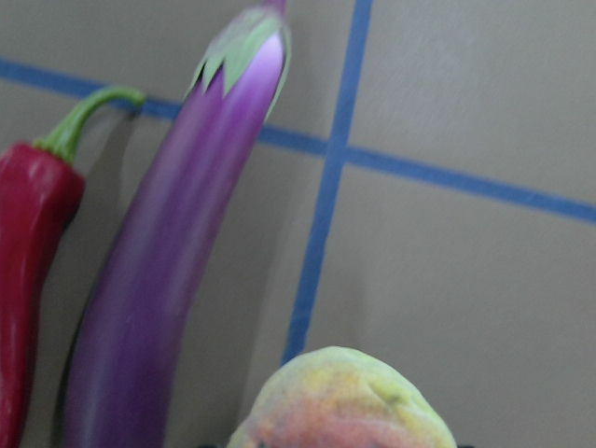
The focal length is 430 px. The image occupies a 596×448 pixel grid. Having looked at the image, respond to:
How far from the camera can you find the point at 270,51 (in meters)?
0.197

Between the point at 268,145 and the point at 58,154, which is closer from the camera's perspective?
the point at 58,154

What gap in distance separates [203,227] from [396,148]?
11.4cm

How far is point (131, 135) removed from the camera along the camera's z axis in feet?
0.709

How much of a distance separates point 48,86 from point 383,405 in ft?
0.700

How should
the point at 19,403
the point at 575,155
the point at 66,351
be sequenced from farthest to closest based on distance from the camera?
the point at 575,155 > the point at 66,351 > the point at 19,403

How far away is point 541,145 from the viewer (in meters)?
0.245

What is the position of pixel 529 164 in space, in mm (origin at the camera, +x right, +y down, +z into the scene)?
(130, -33, 242)

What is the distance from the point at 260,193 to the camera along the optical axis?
22.0cm

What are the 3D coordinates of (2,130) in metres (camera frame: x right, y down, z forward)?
(-0.144, -0.046, 0.208)

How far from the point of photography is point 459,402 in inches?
8.61

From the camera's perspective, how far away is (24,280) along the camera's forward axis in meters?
0.177

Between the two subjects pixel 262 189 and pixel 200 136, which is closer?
pixel 200 136

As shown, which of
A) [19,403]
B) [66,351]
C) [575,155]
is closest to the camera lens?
[19,403]

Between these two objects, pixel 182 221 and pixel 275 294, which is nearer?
pixel 182 221

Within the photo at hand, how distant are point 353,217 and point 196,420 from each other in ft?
0.408

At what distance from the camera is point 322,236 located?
0.724ft

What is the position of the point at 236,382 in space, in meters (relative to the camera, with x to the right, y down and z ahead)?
(-0.029, 0.076, 0.206)

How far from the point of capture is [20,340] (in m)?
0.177

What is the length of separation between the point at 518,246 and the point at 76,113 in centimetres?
23.4

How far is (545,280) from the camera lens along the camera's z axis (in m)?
0.234

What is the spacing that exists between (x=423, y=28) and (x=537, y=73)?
0.073 meters

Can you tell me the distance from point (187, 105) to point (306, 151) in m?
0.066
